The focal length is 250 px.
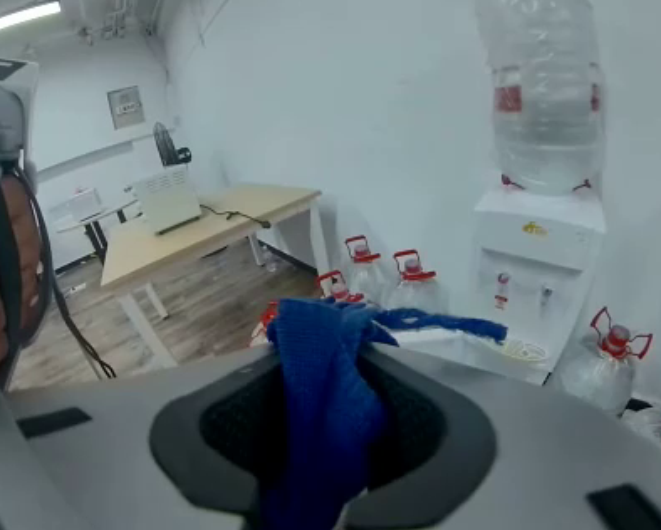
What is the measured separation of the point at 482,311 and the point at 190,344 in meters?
1.635

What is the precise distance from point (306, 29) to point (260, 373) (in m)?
1.517

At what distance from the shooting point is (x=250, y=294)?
1.907m

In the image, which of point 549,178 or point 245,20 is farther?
point 245,20

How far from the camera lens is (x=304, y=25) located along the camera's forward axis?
0.953 meters

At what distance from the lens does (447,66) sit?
2.143ft

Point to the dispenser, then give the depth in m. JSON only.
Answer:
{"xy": [536, 272], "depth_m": 0.518}

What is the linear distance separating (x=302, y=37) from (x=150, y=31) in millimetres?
4128

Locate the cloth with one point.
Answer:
[319,430]

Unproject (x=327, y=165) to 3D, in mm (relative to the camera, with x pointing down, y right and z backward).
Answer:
(-541, -15, -1306)

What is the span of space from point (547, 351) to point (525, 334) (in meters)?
0.081

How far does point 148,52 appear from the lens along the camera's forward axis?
2.690 m

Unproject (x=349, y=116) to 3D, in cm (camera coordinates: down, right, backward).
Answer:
(-69.2, 9.1, -105.4)

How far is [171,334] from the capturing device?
1.641 meters

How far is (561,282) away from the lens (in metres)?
0.477

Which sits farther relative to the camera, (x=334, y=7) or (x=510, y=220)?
(x=334, y=7)

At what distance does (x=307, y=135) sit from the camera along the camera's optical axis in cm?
130.8

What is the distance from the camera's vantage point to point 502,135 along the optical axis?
1.554ft

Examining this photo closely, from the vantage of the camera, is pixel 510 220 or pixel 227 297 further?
pixel 227 297
